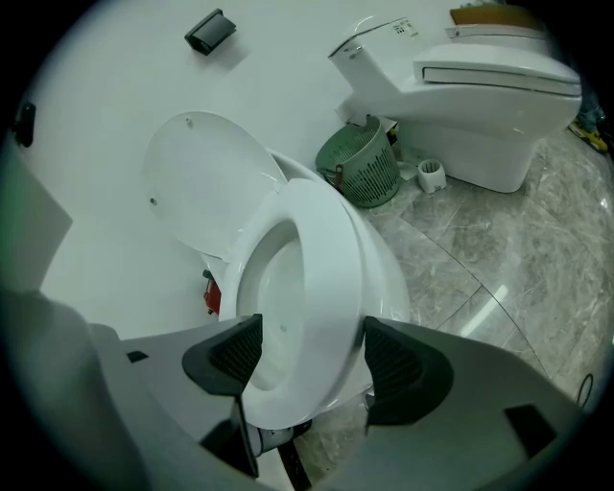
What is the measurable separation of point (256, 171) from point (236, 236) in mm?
195

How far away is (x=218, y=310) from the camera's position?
0.556m

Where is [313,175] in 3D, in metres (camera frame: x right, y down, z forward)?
(0.008, -0.149, 0.288)

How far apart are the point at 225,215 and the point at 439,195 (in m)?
0.790

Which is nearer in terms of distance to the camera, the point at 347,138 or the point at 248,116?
the point at 248,116

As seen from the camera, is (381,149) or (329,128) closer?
(381,149)

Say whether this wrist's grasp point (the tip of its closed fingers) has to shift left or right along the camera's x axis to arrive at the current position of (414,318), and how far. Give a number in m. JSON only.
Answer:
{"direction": "right", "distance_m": 0.347}

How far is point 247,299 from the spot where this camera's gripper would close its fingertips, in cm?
30.9

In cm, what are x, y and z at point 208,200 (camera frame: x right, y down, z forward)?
(-28.4, -12.6, 35.2)

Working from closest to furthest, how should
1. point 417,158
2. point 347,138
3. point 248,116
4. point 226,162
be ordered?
point 226,162, point 248,116, point 417,158, point 347,138

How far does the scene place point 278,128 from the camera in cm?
56.0

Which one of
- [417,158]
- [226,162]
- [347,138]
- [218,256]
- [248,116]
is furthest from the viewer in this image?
[347,138]

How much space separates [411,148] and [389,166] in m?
0.212

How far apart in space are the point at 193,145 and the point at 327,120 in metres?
0.624

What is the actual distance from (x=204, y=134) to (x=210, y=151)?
0.150 feet

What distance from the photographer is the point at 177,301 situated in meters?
0.619

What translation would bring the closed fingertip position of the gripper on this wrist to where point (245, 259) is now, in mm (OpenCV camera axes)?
(-160, -17, 253)

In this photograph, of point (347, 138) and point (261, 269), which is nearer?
point (261, 269)

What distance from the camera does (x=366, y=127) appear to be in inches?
21.96

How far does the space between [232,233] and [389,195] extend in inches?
25.90

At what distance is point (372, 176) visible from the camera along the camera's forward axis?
512mm

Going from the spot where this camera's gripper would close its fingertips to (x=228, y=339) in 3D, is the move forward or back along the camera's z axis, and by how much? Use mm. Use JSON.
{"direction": "back", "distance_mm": 52}

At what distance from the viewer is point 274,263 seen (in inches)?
16.47

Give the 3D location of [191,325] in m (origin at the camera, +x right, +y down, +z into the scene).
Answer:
(-0.625, 0.426, 0.585)

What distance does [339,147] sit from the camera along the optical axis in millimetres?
686

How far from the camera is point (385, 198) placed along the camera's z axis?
60.7cm

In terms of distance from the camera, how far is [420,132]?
0.406 m
